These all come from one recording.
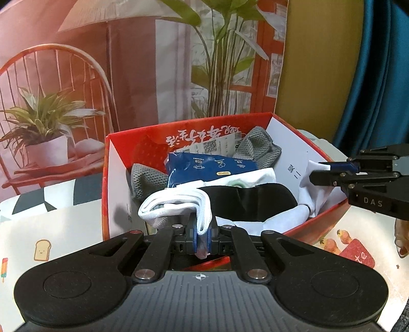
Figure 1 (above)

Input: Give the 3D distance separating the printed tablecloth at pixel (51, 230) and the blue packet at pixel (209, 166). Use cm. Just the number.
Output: 30.7
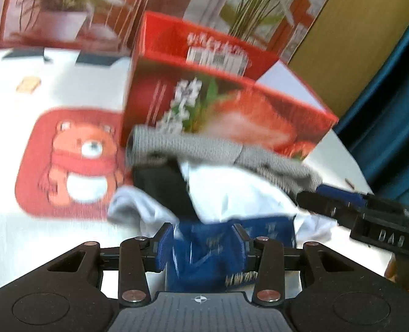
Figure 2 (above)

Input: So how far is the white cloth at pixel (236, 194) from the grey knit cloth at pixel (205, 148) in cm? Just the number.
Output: 6.2
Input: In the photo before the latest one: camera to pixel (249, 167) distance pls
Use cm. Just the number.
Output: 26.3
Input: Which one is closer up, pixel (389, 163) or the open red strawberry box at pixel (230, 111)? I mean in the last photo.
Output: open red strawberry box at pixel (230, 111)
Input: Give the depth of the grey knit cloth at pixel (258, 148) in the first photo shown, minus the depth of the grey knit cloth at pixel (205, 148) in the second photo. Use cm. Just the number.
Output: 7.7
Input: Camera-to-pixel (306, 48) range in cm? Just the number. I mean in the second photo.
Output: 65.4
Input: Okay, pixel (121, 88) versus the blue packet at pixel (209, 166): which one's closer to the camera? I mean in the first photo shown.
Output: blue packet at pixel (209, 166)
